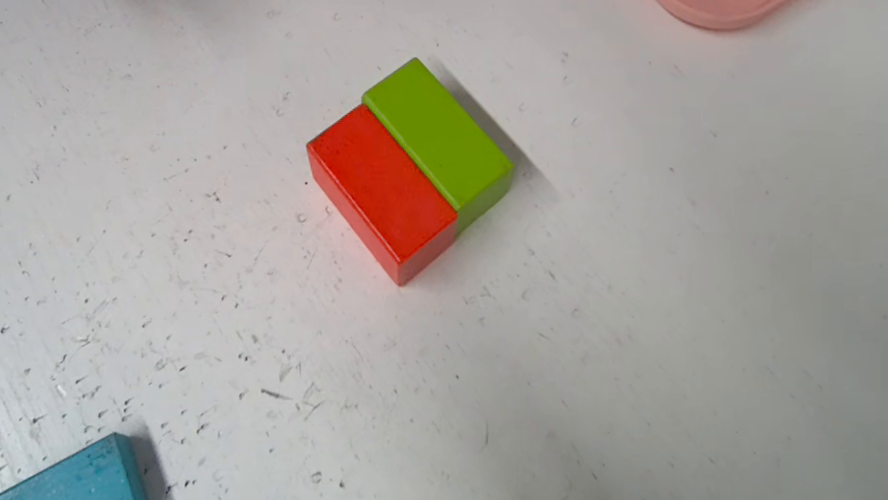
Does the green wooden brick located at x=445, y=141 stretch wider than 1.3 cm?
Yes.
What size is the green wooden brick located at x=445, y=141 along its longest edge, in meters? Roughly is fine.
0.06 m, roughly.
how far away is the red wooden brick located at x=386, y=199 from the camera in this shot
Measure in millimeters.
250 mm, roughly.
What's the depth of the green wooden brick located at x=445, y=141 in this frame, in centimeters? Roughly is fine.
26 cm.
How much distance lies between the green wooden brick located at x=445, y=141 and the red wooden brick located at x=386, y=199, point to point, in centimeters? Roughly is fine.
3 cm or so.
